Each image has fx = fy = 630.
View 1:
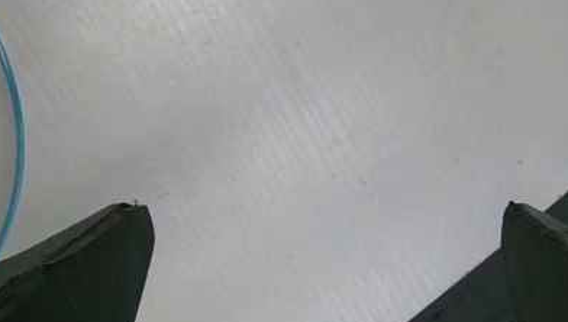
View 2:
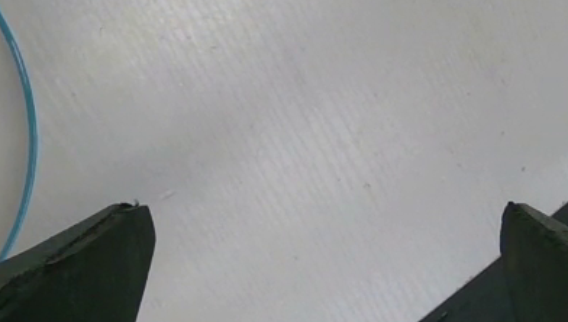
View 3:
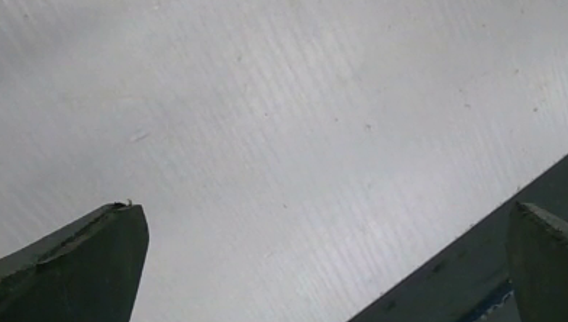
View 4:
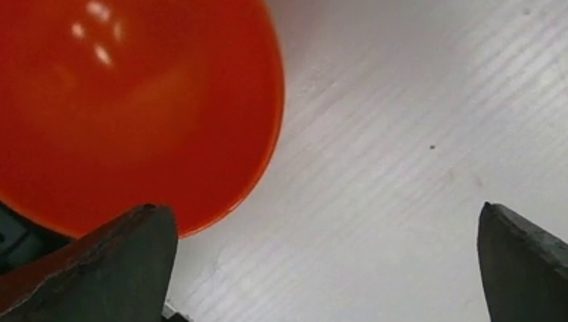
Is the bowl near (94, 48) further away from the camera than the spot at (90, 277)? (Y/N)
Y.
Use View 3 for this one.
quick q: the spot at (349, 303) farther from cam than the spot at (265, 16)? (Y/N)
Y.
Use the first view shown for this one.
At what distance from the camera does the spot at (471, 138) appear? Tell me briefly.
That's 363mm.
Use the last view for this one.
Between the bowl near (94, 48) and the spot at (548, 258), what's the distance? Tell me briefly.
That's roughly 175mm.
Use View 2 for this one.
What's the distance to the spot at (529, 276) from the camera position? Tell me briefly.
Roughly 125mm.
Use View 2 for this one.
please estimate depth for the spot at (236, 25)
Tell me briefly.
The spot at (236, 25) sits about 304mm away.
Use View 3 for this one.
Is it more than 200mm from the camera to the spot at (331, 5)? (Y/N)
Y.
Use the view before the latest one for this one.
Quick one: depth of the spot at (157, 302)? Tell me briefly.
Roughly 295mm.
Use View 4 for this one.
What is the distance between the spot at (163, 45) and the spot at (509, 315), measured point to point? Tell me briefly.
152mm or so.
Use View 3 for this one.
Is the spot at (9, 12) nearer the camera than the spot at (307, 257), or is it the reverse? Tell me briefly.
The spot at (9, 12), by the look of it.
